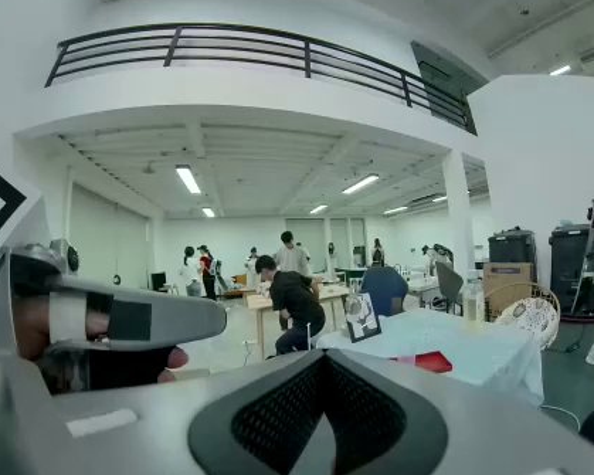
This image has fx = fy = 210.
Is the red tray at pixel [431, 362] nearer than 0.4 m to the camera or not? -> Nope
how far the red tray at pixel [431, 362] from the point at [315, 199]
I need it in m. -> Around 4.91 m
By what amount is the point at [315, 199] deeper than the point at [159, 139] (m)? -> Around 2.72 m
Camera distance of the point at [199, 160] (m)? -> Around 3.22 m
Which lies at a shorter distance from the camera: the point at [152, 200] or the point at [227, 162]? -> The point at [227, 162]
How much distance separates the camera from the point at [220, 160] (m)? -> Around 3.32 m
